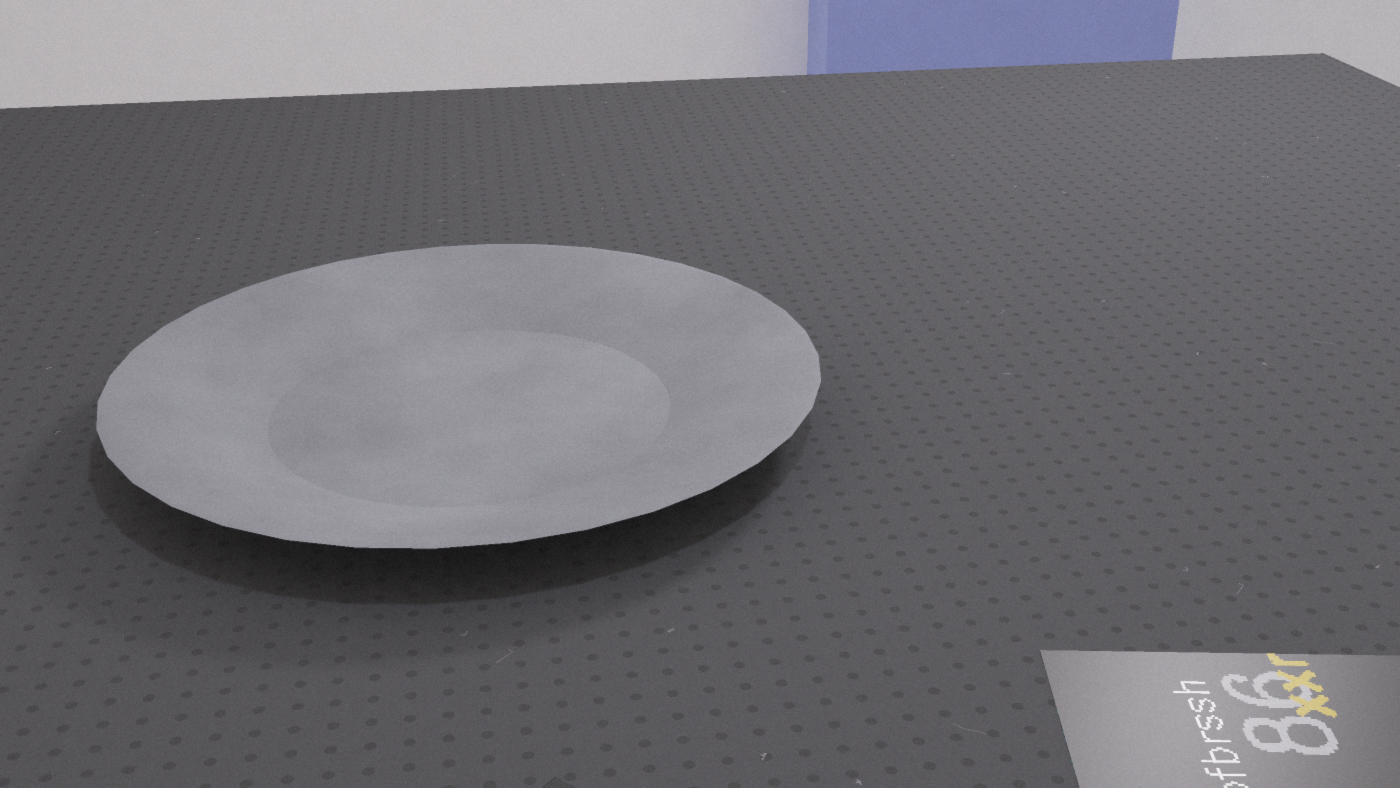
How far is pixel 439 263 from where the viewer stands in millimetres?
551

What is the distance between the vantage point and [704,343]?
0.500 m

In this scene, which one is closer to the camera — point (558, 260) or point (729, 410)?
point (729, 410)

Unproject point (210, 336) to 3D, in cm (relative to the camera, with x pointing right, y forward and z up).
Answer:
(-15.8, 49.5, 1.9)

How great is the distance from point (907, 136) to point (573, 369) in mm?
315

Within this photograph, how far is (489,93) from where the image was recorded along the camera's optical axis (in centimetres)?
83.1

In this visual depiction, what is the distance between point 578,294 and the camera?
1.763 feet

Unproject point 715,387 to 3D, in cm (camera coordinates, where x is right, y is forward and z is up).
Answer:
(0.5, 47.3, 0.2)

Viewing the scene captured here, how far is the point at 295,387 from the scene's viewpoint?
1.596 ft

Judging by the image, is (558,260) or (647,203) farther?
(647,203)

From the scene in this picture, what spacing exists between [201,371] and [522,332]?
10.7cm

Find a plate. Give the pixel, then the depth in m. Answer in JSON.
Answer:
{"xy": [458, 396], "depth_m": 0.480}

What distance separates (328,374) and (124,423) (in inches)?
2.99

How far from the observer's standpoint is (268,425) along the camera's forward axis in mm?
462

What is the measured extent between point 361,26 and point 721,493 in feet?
6.389

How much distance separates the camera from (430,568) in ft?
1.302

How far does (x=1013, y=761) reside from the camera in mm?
327

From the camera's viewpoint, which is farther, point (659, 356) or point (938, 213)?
point (938, 213)
